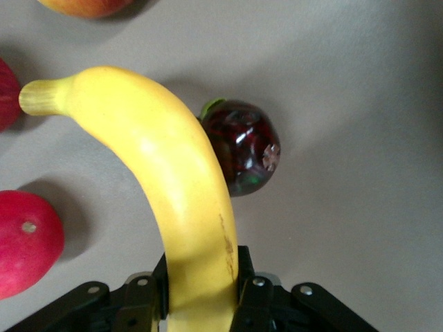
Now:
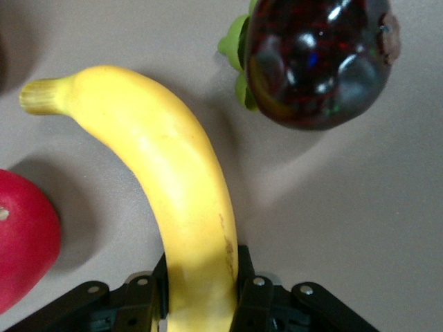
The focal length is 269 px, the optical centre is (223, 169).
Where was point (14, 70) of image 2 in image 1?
[32, 115]
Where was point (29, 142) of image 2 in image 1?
[40, 168]
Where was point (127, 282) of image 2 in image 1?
on the gripper
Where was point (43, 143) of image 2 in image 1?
[51, 169]
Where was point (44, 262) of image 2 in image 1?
[55, 257]
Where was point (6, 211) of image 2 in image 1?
[34, 226]
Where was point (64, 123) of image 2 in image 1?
[69, 157]
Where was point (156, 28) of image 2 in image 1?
hidden
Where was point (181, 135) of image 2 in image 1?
moved
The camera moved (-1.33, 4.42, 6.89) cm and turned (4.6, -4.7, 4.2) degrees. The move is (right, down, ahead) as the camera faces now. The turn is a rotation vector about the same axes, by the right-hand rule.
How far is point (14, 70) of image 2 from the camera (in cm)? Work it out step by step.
Match in image 1: (32, 115)
Lens distortion: small
Corrected for the turn = (32, 115) rotated by (-4.6, 4.7, -4.2) degrees = (63, 152)
Parallax in y = 152 − 70 = 82 px
Pixels from centre = 152 − 169 = -17 px
Depth = (focal length × move down − pixels from centre × move ahead) ÷ parallax = (269 × 4.42 − (-17) × 6.89) ÷ 82 = (1188.98 − (-117.13)) ÷ 82 = 1306.11 ÷ 82 = 15.9 cm
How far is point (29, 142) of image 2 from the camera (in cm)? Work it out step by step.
Match in image 1: (40, 168)
Lens distortion: small
Corrected for the turn = (40, 168) rotated by (-4.6, 4.7, -4.2) degrees = (71, 201)
Parallax in y = 201 − 142 = 59 px
Pixels from centre = 201 − 169 = 32 px
Depth = (focal length × move down − pixels from centre × move ahead) ÷ parallax = (269 × 4.42 − 32 × 6.89) ÷ 59 = (1188.98 − 220.48) ÷ 59 = 968.5 ÷ 59 = 16.4 cm
